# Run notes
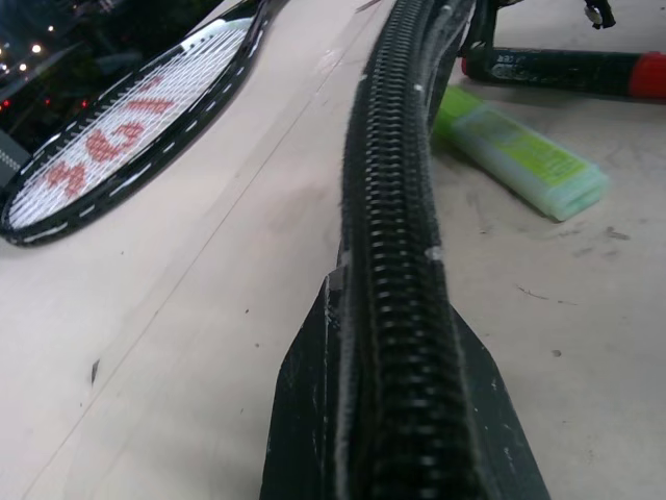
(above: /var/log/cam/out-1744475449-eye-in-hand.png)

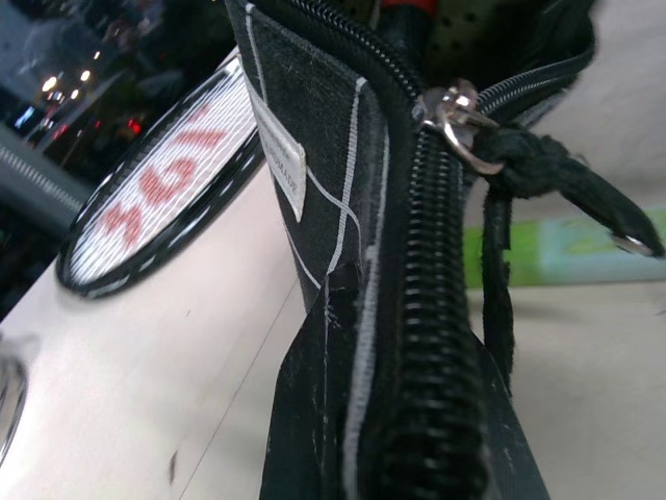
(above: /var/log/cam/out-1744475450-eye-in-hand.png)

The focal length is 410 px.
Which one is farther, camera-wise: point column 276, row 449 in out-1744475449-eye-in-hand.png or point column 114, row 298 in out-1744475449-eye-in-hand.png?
The farther one is point column 114, row 298 in out-1744475449-eye-in-hand.png.
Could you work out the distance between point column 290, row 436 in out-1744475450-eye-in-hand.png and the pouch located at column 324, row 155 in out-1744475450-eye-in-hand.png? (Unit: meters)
approx 0.063 m
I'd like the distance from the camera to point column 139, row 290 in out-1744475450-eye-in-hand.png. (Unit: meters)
It's 0.324 m away.
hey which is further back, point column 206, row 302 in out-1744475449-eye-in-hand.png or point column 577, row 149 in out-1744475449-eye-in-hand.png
The more distant is point column 206, row 302 in out-1744475449-eye-in-hand.png.
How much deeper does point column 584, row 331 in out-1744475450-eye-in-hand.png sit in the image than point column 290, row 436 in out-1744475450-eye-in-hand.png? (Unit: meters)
Point column 584, row 331 in out-1744475450-eye-in-hand.png is 0.071 m farther back.
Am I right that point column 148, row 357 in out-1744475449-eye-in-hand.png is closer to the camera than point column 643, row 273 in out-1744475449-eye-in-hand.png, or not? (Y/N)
N
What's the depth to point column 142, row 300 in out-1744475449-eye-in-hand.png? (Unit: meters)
Looks like 0.241 m.
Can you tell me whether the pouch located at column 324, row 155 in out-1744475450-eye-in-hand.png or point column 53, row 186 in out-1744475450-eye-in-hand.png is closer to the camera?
The pouch located at column 324, row 155 in out-1744475450-eye-in-hand.png, by the look of it.
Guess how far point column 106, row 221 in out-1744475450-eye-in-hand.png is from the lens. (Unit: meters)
Depth: 0.411 m.
